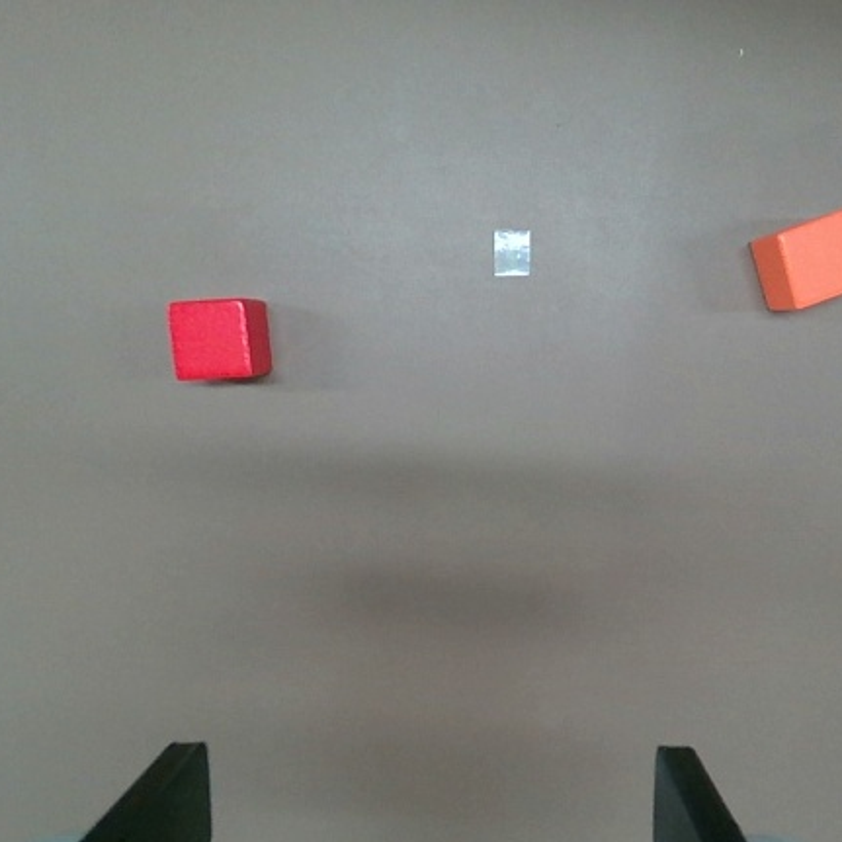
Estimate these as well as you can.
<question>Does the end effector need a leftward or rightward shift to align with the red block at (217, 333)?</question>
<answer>Going by the photo, left.</answer>
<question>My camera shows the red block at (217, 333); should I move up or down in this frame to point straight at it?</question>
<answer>The gripper should go up.</answer>
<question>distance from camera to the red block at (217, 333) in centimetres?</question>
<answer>47.4 centimeters.</answer>
